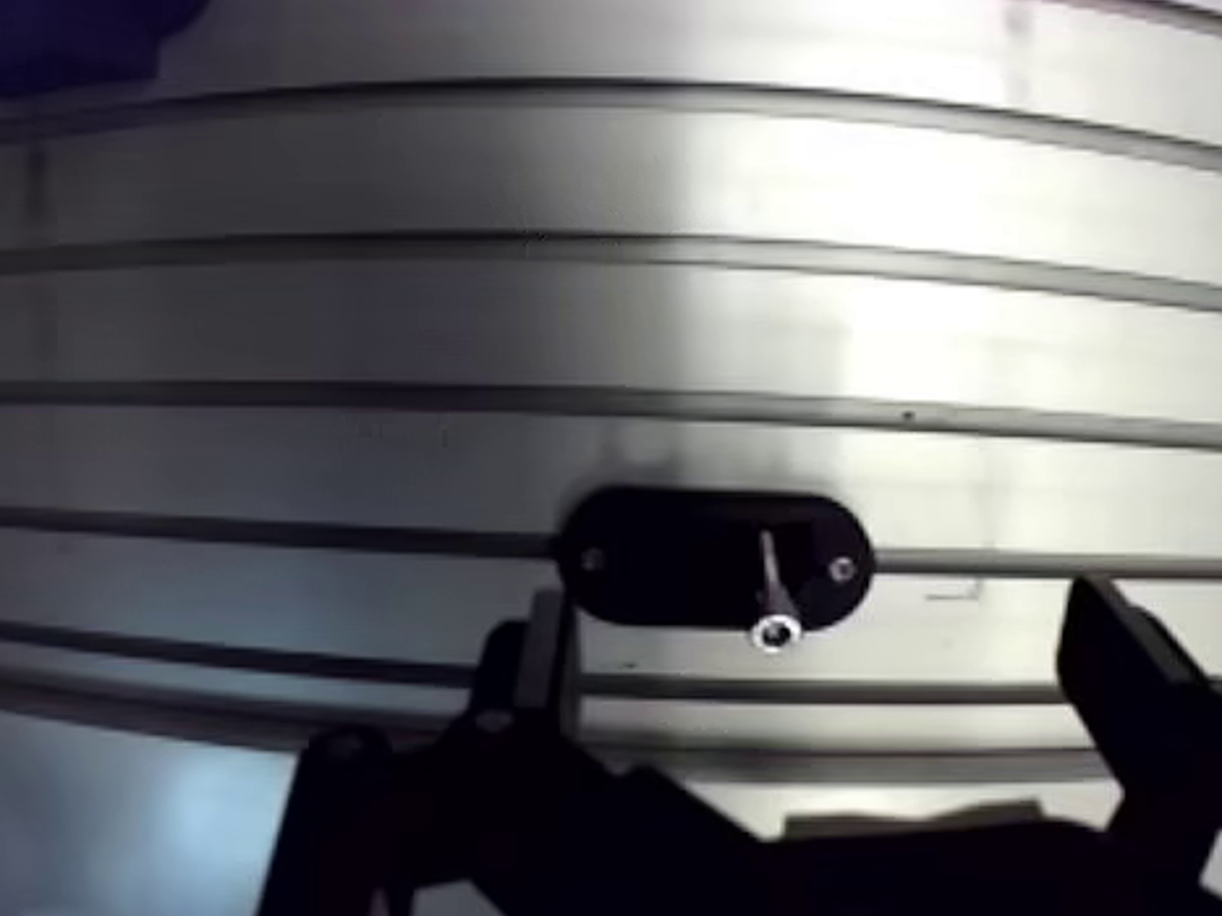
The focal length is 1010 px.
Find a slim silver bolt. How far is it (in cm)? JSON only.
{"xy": [770, 595], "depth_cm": 29.3}
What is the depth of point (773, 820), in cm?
35.4
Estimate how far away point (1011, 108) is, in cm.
29.5
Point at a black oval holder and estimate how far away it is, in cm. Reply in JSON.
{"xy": [710, 556], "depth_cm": 31.9}
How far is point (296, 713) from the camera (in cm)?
35.7
